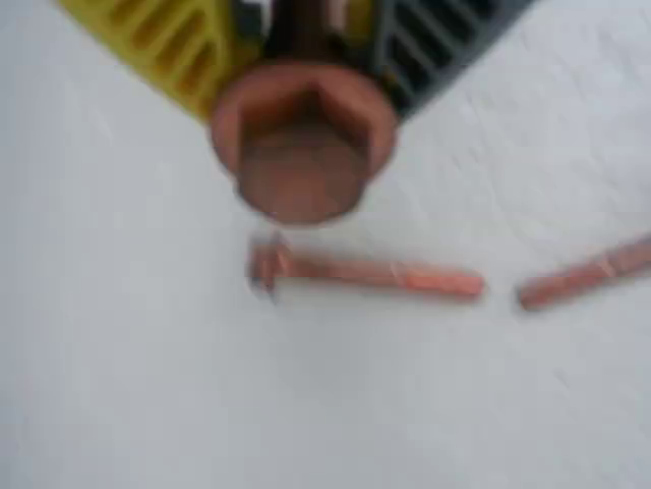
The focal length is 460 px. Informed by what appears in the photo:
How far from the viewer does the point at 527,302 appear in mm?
287

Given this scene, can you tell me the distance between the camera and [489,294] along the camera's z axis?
0.291m

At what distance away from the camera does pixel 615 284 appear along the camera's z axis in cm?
28.8

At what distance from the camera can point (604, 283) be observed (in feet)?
0.946

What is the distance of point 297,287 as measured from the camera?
0.982 ft

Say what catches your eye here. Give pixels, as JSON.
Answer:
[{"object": "copper bolt", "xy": [302, 143]}]

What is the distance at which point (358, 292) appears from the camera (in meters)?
0.296
